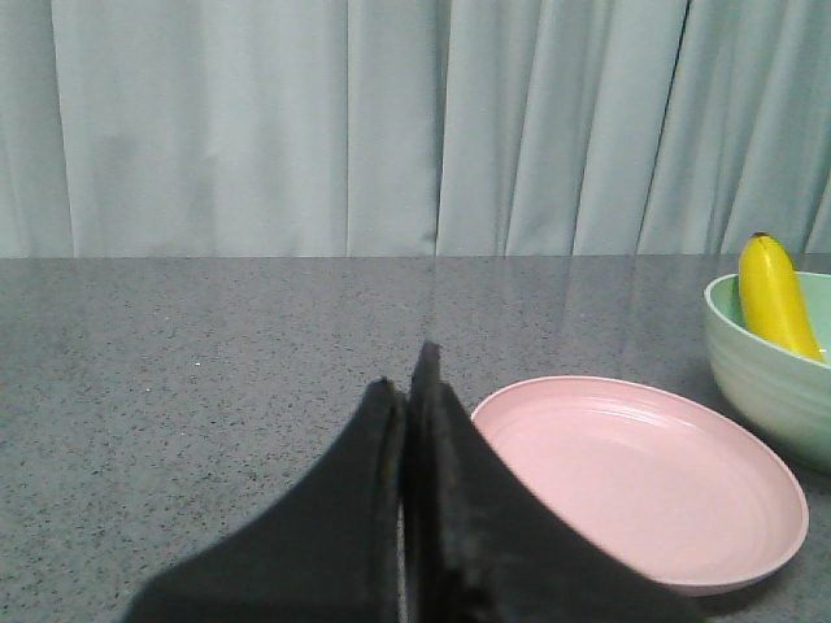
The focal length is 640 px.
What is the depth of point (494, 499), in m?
0.077
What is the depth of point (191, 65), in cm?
70.6
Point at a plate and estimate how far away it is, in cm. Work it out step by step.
Location: (649, 474)
Edges: (515, 383), (785, 563)
Span in pixels = sqrt((785 - 515)^2 + (563 - 383)^2) = 324 px
Physical span ≈ 19.7 cm
Depth = focal length * physical span / span in pixels = 640 * 19.7 / 324 = 38.9 cm
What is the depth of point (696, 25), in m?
0.781
